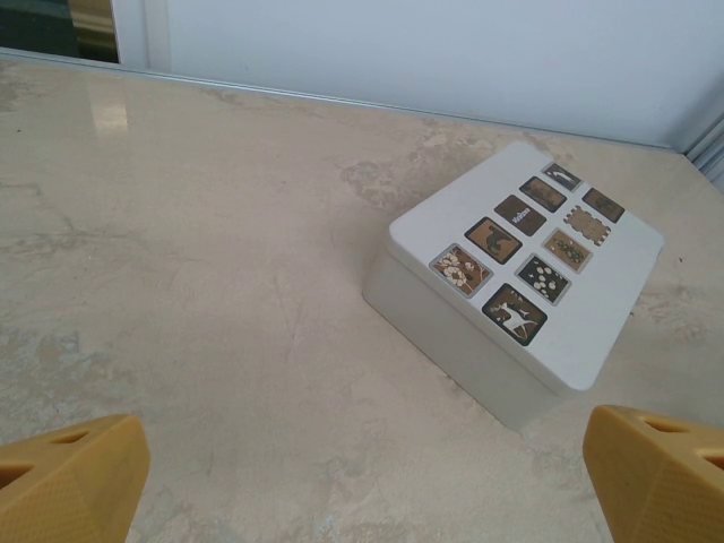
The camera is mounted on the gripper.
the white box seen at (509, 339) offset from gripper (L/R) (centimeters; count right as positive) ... 10.1
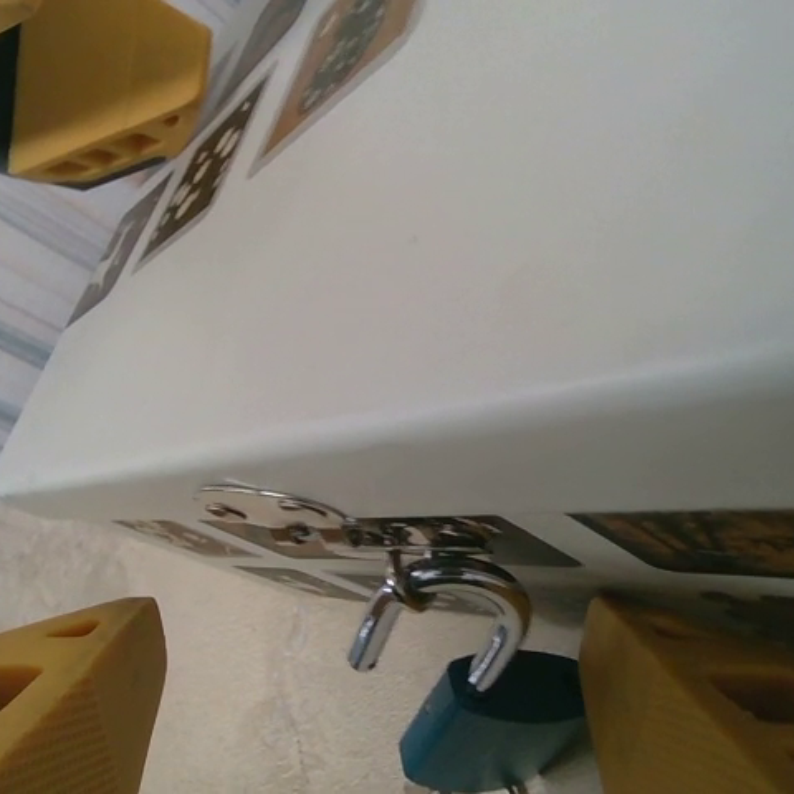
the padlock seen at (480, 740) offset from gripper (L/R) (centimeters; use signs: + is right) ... 1.6
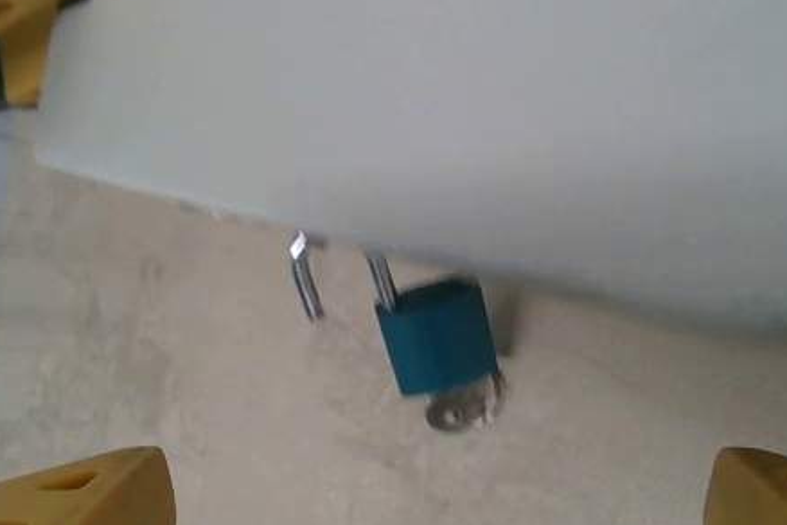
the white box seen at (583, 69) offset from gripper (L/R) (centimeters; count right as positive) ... 1.3
